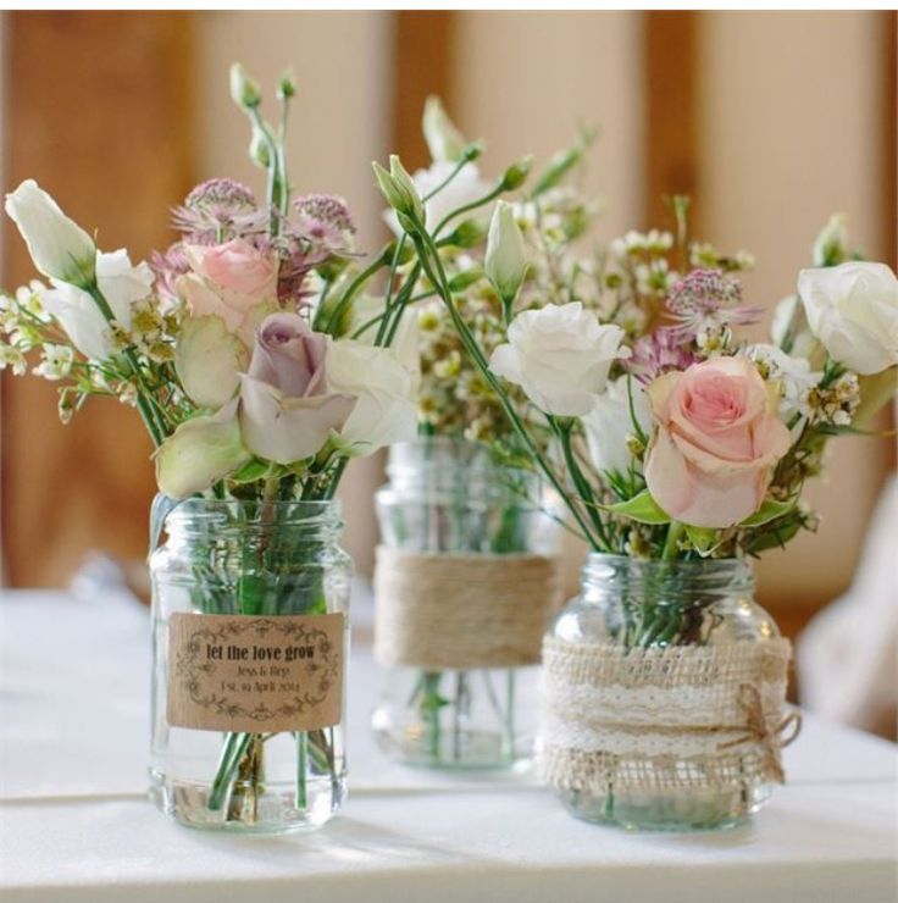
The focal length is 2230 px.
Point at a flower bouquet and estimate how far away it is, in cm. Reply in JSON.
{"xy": [668, 488], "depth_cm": 77.5}
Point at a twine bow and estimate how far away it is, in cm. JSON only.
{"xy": [765, 730], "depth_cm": 84.9}
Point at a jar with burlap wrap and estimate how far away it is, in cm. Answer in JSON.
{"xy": [460, 605], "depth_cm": 97.2}
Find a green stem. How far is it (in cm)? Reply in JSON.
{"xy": [488, 374], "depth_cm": 83.4}
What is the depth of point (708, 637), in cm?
84.4
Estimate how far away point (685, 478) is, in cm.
77.3
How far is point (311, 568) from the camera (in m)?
0.83
